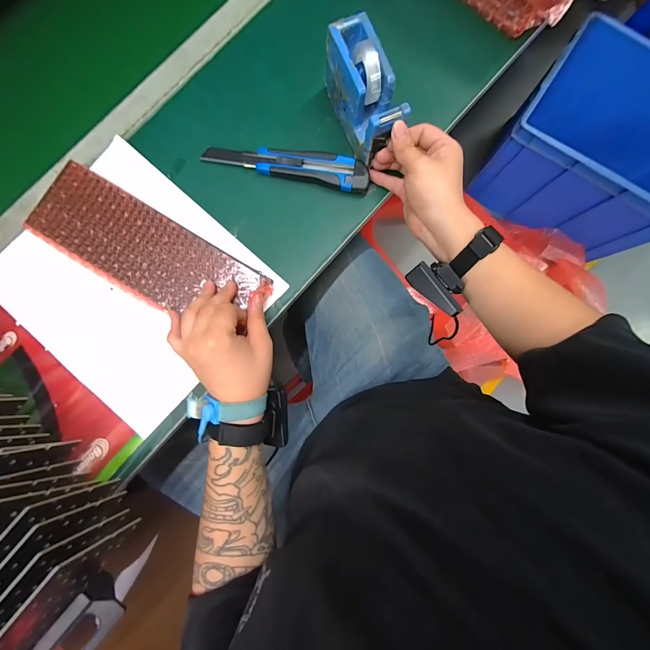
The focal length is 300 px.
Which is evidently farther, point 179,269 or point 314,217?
point 314,217

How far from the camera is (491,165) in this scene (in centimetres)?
97.8

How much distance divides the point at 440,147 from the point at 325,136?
154 millimetres

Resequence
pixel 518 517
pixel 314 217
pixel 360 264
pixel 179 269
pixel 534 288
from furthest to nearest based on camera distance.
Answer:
pixel 360 264 > pixel 314 217 > pixel 179 269 > pixel 534 288 > pixel 518 517

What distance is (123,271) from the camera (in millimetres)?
350

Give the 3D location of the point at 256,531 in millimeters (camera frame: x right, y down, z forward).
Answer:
(-75, 226, 328)

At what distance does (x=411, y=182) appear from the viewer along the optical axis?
32.1 centimetres

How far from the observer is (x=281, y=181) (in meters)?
0.39

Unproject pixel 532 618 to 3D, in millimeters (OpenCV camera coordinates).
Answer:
(88, 124, 127)

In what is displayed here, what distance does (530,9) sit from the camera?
0.39 meters

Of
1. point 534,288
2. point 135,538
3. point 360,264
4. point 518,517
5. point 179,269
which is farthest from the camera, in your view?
point 135,538

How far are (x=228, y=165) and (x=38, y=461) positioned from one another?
0.39 meters

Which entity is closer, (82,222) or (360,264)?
(82,222)

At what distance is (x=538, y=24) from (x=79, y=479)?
0.78 meters

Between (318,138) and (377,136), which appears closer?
(377,136)

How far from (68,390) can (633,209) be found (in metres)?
1.31

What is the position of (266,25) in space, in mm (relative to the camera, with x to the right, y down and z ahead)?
(-79, -404, 403)

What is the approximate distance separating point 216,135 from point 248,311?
24.5 cm

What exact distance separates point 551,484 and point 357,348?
32.9cm

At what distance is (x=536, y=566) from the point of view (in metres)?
0.14

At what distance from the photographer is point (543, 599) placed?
0.13 metres

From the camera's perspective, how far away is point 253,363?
1.000 ft

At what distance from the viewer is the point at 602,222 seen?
902 mm
